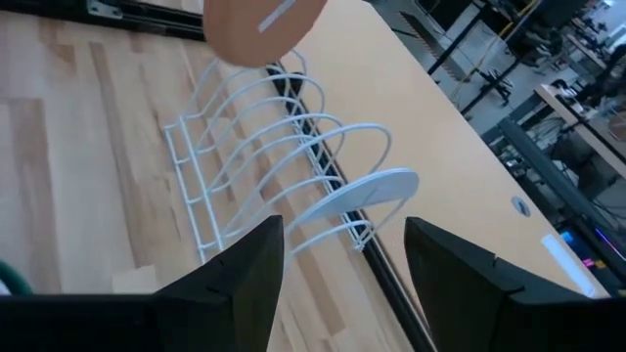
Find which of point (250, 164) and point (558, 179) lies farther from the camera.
point (558, 179)
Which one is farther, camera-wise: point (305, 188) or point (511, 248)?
point (511, 248)
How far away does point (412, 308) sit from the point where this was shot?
50.3 centimeters
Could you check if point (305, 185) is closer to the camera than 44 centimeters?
no
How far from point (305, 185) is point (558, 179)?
219.1 centimeters
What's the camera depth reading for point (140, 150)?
46.0 centimeters
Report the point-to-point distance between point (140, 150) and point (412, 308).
48.3 centimeters
